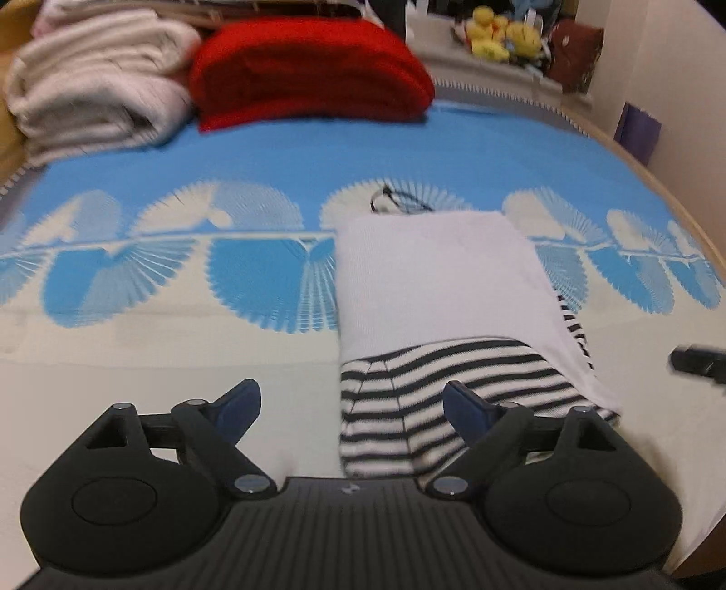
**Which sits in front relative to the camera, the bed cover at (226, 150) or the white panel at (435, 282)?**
white panel

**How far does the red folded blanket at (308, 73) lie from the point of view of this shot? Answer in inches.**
24

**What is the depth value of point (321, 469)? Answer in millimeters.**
265

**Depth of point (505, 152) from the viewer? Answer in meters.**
0.72

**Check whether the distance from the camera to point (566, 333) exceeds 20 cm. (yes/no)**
Yes.

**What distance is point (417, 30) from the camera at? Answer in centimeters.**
144

